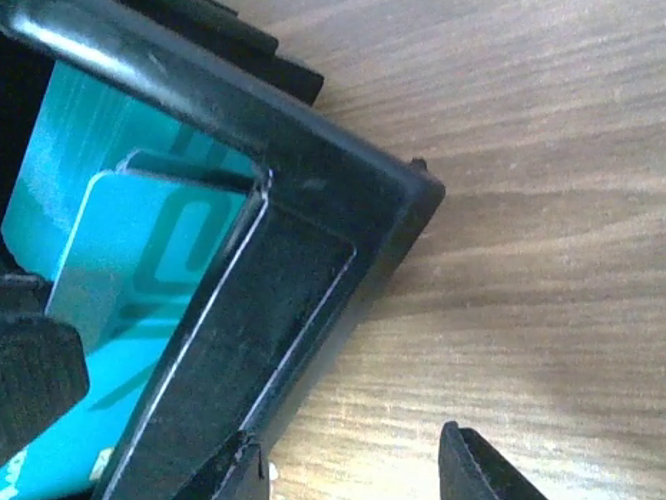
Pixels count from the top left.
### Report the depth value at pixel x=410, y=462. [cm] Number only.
12.4

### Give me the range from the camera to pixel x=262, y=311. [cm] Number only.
9.8

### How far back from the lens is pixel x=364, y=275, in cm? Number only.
9.4

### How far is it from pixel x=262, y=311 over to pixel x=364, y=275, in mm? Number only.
19

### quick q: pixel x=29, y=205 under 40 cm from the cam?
yes

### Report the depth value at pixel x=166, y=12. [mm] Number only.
94

